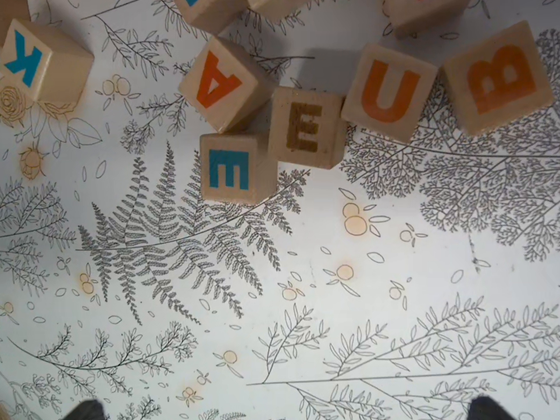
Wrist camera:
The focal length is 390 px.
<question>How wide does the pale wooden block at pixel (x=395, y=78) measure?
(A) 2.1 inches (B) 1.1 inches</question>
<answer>B</answer>
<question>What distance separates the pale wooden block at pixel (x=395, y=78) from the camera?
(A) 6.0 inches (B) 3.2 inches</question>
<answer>A</answer>
